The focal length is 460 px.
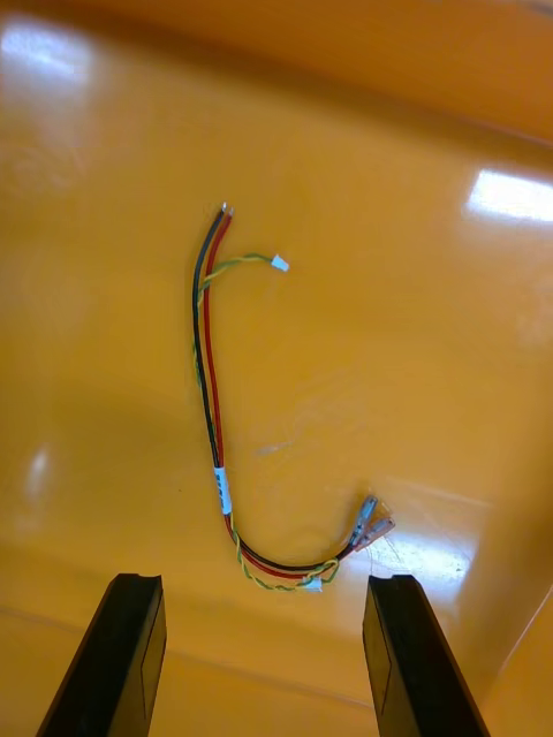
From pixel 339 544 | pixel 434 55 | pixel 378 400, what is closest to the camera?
pixel 434 55

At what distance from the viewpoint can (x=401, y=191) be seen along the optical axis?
15.5cm

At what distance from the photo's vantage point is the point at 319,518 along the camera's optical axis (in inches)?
7.94

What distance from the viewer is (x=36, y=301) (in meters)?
0.18

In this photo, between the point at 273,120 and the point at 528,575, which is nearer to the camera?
the point at 273,120

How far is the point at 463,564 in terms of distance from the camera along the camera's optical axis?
20.6 centimetres

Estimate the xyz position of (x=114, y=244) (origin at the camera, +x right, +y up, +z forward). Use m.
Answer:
(-0.056, 0.045, 0.167)

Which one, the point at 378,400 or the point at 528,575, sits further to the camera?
the point at 528,575

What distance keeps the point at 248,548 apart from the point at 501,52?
0.21 m

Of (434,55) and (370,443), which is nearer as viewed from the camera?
(434,55)

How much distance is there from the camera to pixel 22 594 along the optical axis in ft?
0.75

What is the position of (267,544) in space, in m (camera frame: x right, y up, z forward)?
(0.001, -0.081, 0.208)

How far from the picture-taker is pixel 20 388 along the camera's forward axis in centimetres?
18.9

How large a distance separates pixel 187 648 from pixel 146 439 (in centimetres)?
12.2

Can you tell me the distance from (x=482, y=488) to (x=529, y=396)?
0.146 feet

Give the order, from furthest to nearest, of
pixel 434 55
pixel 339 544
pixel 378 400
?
pixel 339 544
pixel 378 400
pixel 434 55

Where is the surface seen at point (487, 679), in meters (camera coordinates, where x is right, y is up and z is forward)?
(0.113, -0.159, 0.229)

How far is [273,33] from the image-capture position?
0.455 feet

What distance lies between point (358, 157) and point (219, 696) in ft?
0.84

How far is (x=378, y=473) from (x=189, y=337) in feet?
0.32

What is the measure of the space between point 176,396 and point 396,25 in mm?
146

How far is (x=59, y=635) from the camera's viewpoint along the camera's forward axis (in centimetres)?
23.0

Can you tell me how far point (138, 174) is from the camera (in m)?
0.16
